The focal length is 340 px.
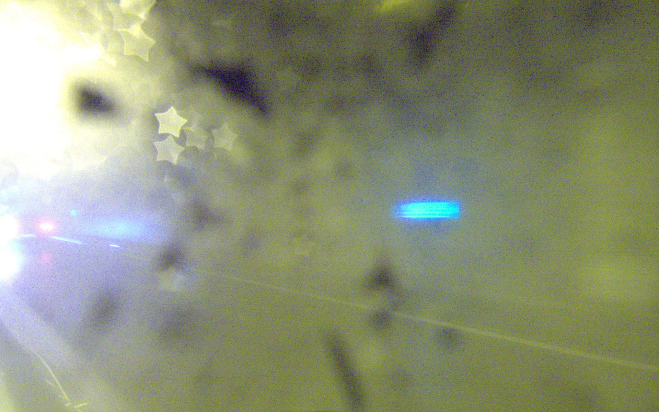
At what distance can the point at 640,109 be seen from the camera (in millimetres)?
4443

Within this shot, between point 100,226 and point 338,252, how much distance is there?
56.1 feet

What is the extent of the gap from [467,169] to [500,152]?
1.88 feet

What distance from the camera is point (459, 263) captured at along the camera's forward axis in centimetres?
580

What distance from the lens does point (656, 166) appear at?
4.35 meters

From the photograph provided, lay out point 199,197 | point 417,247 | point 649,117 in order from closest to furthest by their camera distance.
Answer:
point 649,117 < point 417,247 < point 199,197

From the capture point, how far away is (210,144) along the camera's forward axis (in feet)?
36.4

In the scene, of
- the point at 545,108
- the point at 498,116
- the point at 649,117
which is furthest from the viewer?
the point at 498,116

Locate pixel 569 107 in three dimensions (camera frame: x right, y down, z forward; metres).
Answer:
(3.54, -1.36, 4.95)

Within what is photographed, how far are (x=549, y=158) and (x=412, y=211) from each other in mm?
2326

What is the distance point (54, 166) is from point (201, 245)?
730 inches

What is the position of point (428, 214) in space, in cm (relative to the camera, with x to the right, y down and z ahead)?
(192, 17, 630)

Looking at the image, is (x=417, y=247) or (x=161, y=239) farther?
(x=161, y=239)

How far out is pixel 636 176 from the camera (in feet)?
14.7

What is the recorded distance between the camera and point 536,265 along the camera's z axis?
5099 mm

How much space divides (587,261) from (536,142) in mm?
1798

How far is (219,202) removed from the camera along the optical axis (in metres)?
11.2

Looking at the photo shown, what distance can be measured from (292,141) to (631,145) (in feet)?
21.2

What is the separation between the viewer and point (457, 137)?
5.99m

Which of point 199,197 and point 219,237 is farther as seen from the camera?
point 199,197

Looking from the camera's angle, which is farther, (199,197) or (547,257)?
(199,197)

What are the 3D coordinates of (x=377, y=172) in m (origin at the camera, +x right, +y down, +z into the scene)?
(1.11, -0.65, 7.17)

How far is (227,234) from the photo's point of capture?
34.7 feet
